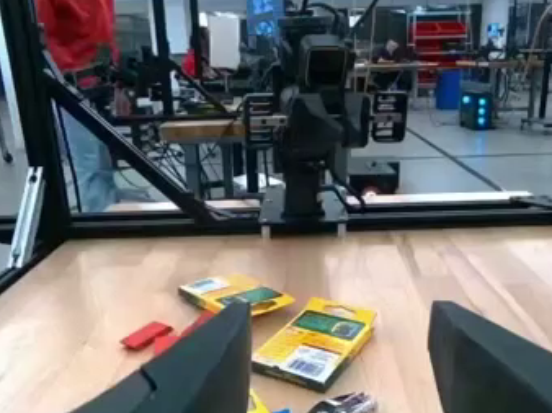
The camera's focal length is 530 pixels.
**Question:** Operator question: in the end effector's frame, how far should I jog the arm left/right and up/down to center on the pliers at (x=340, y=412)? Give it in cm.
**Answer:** 2.0 to the right / 18.9 down

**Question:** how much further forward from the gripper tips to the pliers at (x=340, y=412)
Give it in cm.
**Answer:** 20.5

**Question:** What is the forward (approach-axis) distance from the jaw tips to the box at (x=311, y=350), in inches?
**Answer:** 11.4

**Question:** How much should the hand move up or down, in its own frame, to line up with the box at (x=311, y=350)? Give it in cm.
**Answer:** 19.3 down

